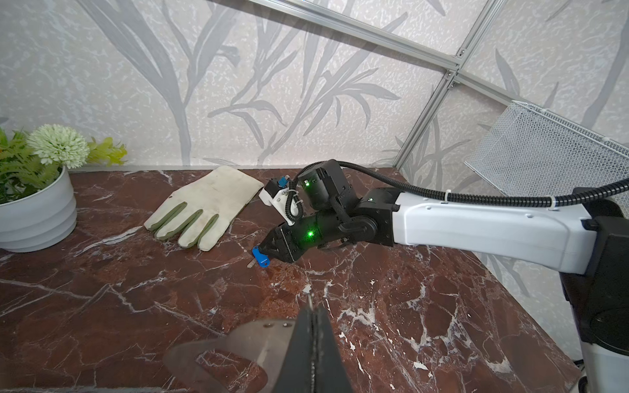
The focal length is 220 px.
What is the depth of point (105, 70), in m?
0.431
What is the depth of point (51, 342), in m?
0.294
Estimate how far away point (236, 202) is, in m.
0.542
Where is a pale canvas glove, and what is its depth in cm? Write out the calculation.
Pixel: (200, 209)
Opposite edges: (183, 186), (228, 227)
Span in the image = sqrt((228 - 183)^2 + (227 - 186)^2) = 61 px
Actual span ≈ 13.9 cm
Depth = focal length * actual span / span in the image = 220 * 13.9 / 61 = 50.1 cm
